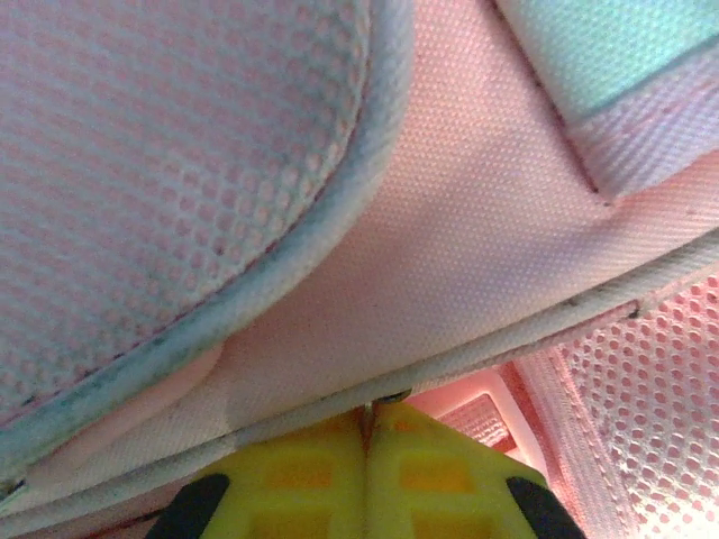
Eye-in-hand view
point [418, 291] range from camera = 7 cm
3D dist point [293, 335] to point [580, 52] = 6 cm
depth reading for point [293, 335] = 7 cm
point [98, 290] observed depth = 6 cm
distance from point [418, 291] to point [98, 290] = 4 cm
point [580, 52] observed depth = 6 cm
